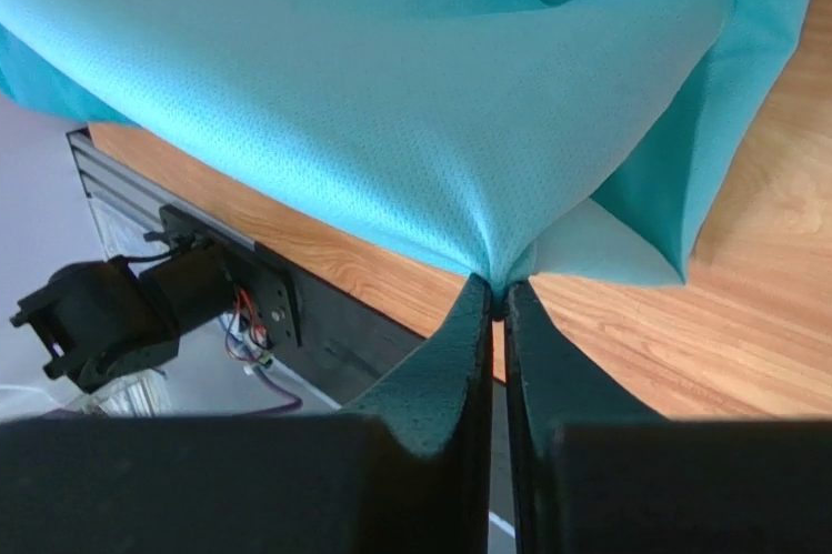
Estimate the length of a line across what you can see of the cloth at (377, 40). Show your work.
True size ≈ 23.3 cm
Edges: (26, 40), (797, 40)
Apparent size = 797 - 26 = 771 px
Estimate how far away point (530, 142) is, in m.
0.161
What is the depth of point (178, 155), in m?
0.615
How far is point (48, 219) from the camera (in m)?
0.798
